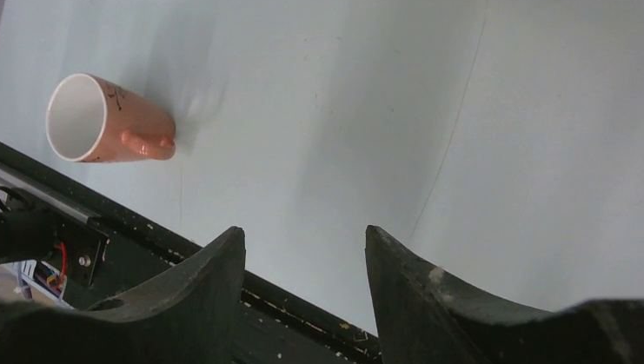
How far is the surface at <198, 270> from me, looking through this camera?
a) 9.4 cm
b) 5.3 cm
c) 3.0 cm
a)
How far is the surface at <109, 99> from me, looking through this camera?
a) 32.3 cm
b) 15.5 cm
a)
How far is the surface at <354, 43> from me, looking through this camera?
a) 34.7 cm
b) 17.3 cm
a)
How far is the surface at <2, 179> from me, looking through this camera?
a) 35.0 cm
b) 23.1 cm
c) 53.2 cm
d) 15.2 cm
c)
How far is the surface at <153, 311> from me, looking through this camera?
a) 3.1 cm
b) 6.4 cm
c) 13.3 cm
b)
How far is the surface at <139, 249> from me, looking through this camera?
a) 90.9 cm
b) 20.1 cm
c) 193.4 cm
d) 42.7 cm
d)
